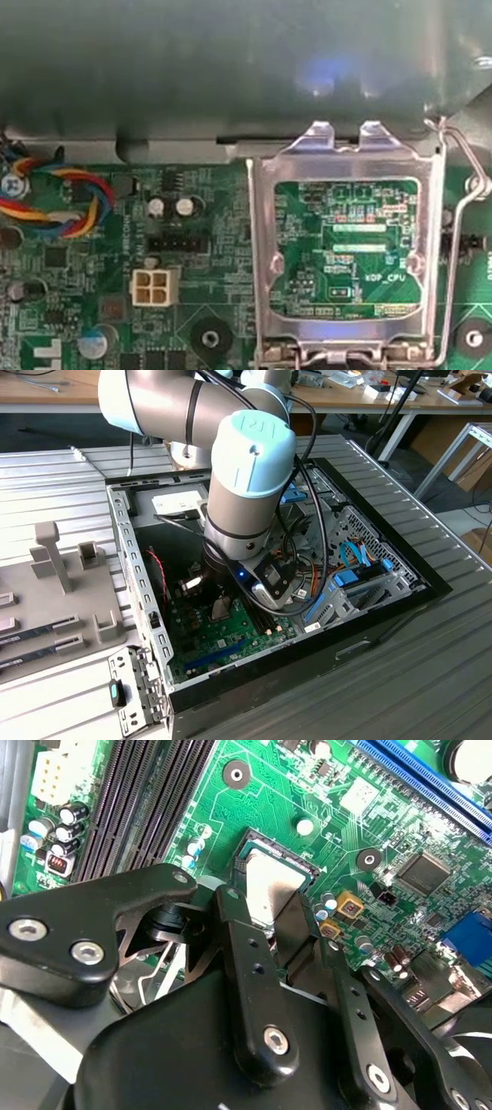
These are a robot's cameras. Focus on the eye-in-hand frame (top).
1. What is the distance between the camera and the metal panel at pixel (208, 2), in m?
0.08 meters
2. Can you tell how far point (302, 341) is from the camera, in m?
0.16 meters
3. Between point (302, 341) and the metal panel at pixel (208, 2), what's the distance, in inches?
4 inches
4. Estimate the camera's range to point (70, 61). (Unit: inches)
4 inches
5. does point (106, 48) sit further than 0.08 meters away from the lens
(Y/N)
Y
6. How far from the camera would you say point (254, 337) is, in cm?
16 centimeters
